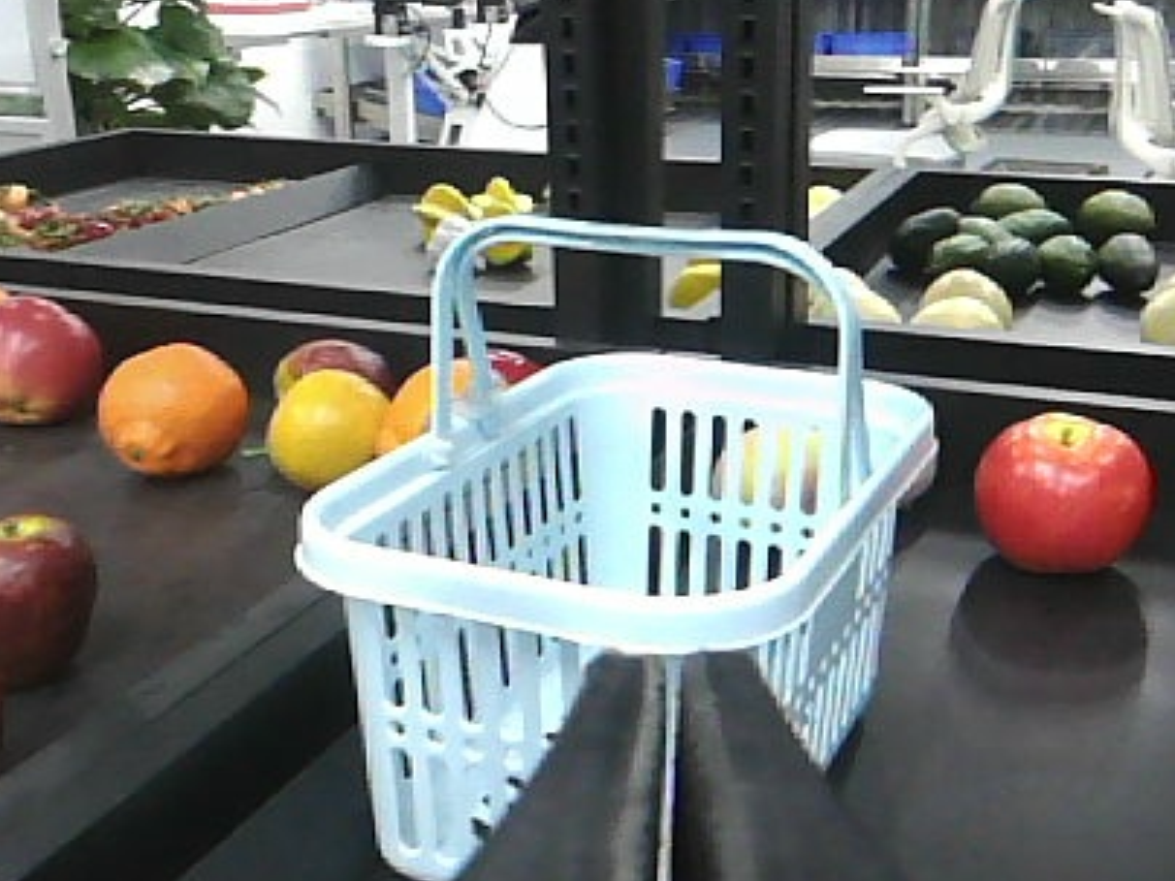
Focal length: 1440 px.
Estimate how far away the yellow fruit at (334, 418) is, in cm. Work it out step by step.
Real span ≈ 8.1 cm
Edges: (280, 472), (369, 384)
Span in the image = √((369 − 280)² + (472 − 384)²) = 125 px
Depth = focal length × real span ÷ span in the image = 1440 × 8.1 ÷ 125 = 93.3 cm
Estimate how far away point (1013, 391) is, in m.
0.953
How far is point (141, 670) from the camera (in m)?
0.738
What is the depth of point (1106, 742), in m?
0.673
